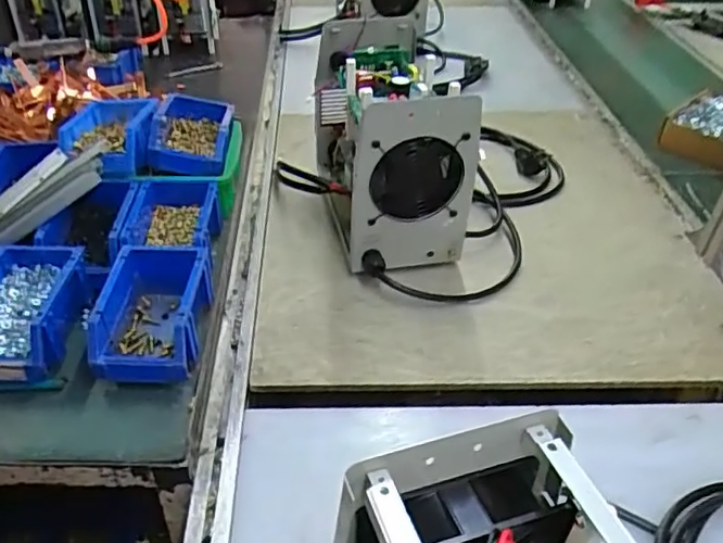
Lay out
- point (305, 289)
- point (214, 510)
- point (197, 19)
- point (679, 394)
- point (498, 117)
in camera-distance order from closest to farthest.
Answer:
point (214, 510) → point (679, 394) → point (305, 289) → point (498, 117) → point (197, 19)

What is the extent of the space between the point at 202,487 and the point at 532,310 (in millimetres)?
445

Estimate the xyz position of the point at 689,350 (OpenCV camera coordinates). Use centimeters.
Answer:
(37.9, 9.3, 74.3)

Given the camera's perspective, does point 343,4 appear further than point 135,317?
Yes

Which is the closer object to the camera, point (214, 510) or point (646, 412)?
point (214, 510)

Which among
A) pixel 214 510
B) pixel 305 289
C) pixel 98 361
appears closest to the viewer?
pixel 214 510

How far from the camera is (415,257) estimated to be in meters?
0.828

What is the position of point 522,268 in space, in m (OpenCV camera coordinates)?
(0.210, -0.002, 0.837)

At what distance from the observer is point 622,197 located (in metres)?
1.000

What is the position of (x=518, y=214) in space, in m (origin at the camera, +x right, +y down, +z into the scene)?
(0.236, -0.084, 0.969)

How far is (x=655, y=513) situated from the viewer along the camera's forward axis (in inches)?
22.39

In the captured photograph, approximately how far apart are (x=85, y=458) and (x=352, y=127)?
0.500m

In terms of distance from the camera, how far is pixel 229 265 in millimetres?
840

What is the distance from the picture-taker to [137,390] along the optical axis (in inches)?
25.27

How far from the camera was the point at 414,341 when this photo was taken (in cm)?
74.2

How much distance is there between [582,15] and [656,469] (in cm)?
146.1

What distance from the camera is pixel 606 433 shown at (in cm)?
64.2

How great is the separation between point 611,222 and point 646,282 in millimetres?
147

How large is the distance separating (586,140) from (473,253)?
0.433m

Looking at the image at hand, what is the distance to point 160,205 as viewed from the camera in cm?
83.7

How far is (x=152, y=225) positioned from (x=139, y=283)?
117mm

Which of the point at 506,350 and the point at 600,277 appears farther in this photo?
the point at 600,277

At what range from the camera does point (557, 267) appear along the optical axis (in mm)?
846
